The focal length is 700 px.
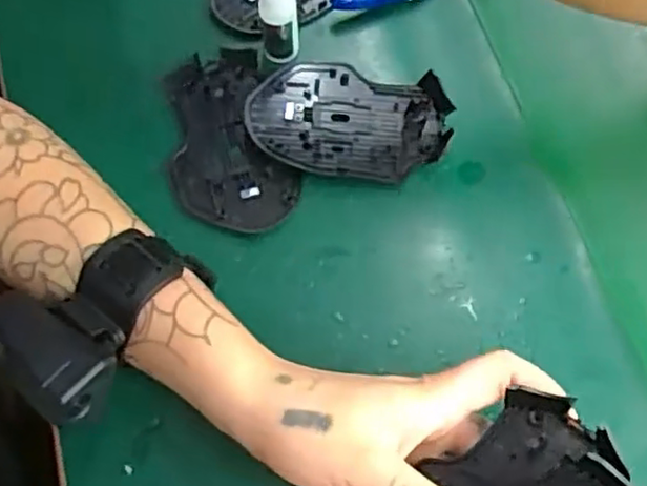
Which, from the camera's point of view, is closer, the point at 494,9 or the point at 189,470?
the point at 189,470

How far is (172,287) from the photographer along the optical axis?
0.322m

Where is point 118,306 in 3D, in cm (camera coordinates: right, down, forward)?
(-9.3, 2.9, 31.5)

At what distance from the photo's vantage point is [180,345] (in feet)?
1.013

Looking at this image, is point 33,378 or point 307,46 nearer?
point 33,378

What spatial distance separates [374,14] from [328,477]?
0.992 ft

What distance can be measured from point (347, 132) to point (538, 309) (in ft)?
0.487

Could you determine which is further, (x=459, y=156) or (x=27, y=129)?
(x=459, y=156)

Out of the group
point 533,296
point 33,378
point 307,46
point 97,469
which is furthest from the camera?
point 307,46

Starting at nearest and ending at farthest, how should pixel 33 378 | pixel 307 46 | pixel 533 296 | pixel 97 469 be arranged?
1. pixel 33 378
2. pixel 97 469
3. pixel 533 296
4. pixel 307 46

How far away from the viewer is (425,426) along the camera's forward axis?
0.947 feet

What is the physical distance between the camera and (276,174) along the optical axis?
0.400 metres

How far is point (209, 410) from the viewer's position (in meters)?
0.307

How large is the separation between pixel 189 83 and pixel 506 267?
0.219 m

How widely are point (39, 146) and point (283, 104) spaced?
13.9 centimetres

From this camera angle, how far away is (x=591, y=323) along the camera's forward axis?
1.247 feet

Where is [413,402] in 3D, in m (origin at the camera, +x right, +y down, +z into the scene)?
(0.038, 0.067, 0.292)

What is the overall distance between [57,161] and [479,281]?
231 millimetres

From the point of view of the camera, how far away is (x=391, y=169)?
1.324 ft

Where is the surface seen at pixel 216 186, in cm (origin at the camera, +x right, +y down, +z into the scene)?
(-6.2, -3.3, 40.3)

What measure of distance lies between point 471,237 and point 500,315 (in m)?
0.046

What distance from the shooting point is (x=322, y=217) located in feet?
1.290

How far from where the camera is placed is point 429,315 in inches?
14.94
